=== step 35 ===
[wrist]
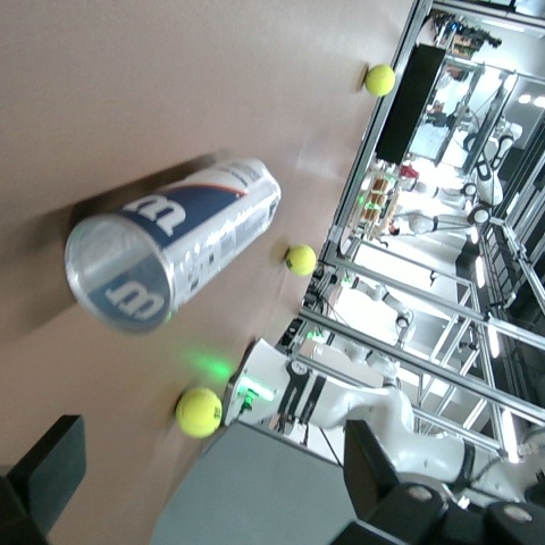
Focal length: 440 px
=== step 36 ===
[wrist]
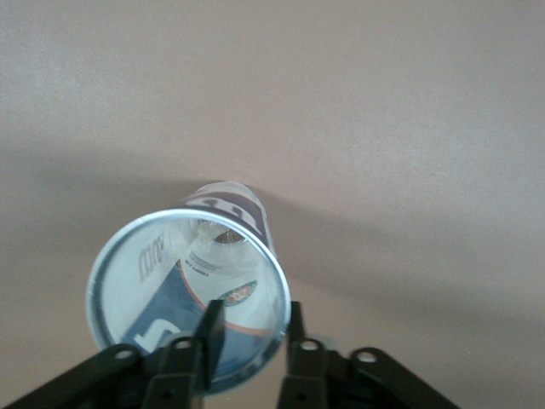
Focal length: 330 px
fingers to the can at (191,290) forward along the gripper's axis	4 centimeters.
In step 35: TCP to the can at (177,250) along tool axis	10 centimeters.
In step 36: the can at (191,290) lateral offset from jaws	Left: 4 centimeters.
